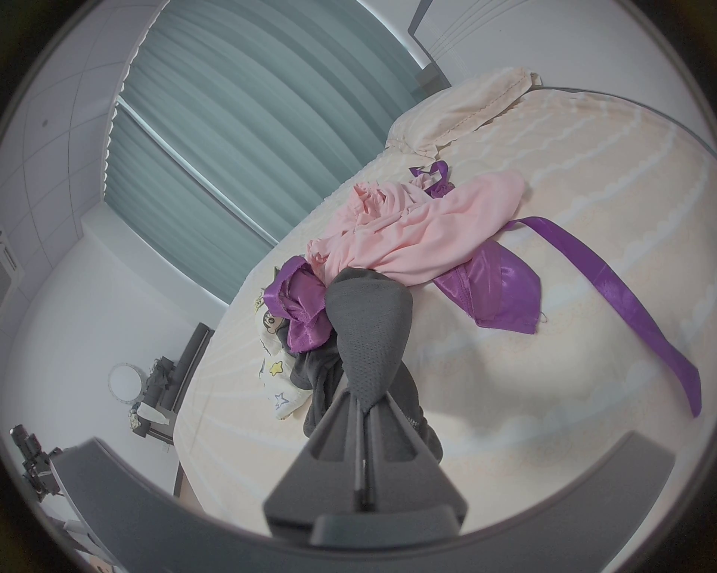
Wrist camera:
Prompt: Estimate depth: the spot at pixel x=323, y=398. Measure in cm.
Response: around 16.6 centimetres

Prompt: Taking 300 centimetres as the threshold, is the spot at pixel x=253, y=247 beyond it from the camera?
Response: no

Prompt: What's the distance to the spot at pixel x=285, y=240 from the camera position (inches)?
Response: around 47.9 inches

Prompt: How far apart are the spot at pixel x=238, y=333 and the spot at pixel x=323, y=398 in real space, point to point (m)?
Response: around 0.664 metres

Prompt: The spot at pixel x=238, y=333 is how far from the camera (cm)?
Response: around 66.4 centimetres

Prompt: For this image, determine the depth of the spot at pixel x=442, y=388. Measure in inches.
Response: around 5.1 inches

